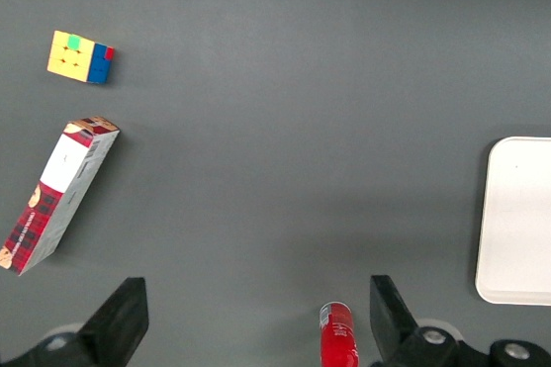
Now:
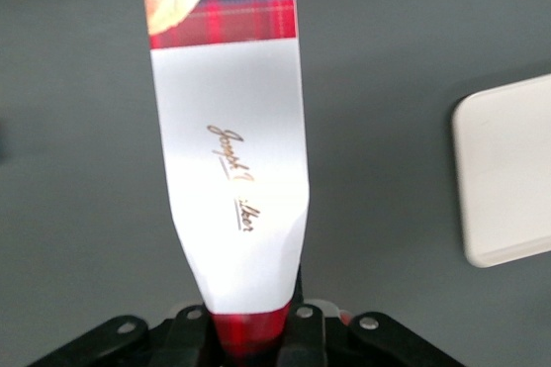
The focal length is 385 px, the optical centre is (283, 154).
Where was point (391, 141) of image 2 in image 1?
[429, 159]
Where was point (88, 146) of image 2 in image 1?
[180, 92]
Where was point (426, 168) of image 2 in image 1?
[455, 193]
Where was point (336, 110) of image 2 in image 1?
[389, 118]
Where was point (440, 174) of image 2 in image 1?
[467, 202]
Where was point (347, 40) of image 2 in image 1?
[413, 63]
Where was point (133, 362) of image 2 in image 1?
on the gripper
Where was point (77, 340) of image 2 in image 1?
on the gripper
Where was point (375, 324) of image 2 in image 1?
on the gripper
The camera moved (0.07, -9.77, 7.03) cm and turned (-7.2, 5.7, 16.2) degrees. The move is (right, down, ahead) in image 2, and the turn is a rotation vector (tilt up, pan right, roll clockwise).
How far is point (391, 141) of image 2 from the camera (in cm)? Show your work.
Same point in image 1: (429, 159)
Lens distortion: small
Without the rotation = (429, 159) rotated by (7.2, -5.7, -16.2) degrees = (378, 77)
Disparity in y = 77 − 141 = -64 px
Pixels from centre = 77 − 154 = -77 px
Depth = (focal length × move down − pixels from centre × move ahead) / disparity = (385 × (-9.77) − (-77) × 7.03) / (-64) = (-3761.45 − (-541.31)) / (-64) = -3220.14 / (-64) = 50.3 cm
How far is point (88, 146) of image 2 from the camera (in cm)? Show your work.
Same point in image 1: (180, 92)
Lens distortion: small
Without the rotation = (180, 92) rotated by (7.2, -5.7, -16.2) degrees = (114, 78)
Disparity in y = 78 − 146 = -68 px
Pixels from centre = 78 − 154 = -76 px
Depth = (focal length × move down − pixels from centre × move ahead) / disparity = (385 × (-9.77) − (-76) × 7.03) / (-68) = (-3761.45 − (-534.28)) / (-68) = -3227.17 / (-68) = 47.5 cm
